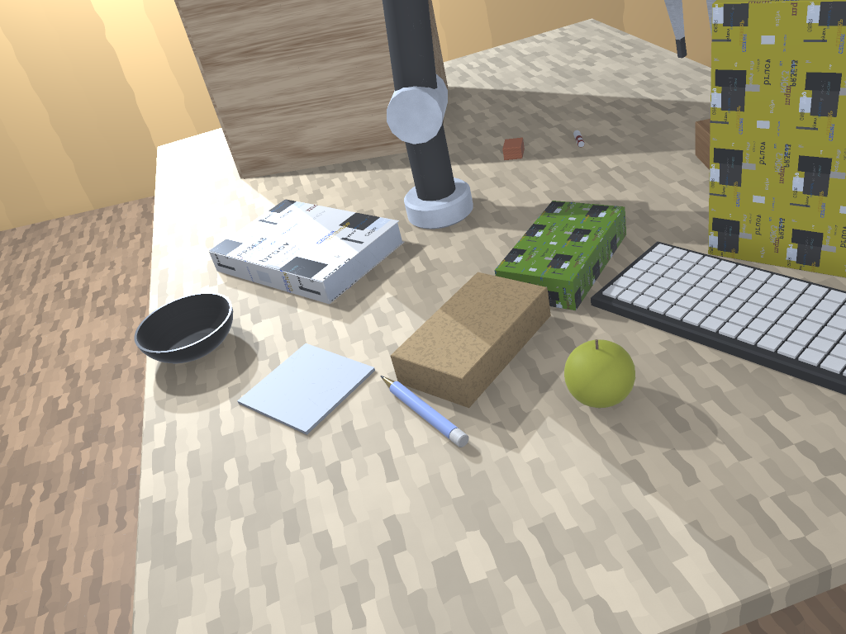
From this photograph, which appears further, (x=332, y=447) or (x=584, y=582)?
(x=332, y=447)

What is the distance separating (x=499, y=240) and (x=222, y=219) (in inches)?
18.99

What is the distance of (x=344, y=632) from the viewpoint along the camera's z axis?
0.565 m

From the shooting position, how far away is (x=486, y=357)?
73.9 cm

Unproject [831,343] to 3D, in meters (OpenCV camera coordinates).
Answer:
(0.369, 0.024, 0.683)

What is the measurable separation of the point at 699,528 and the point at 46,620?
4.759 feet

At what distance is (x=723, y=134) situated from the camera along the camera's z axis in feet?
2.533

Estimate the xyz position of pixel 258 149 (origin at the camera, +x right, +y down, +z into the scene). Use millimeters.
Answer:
(-283, -287, 1297)

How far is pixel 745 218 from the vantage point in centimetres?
81.0

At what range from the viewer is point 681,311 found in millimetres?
763

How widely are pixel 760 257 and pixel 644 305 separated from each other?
155 mm

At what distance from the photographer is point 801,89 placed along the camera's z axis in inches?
27.63

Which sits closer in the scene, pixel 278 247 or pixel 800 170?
pixel 800 170

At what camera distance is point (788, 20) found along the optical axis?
2.216 ft

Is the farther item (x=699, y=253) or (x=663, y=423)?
(x=699, y=253)

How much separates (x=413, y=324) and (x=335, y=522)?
0.923ft

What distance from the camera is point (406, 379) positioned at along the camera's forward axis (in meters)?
0.774
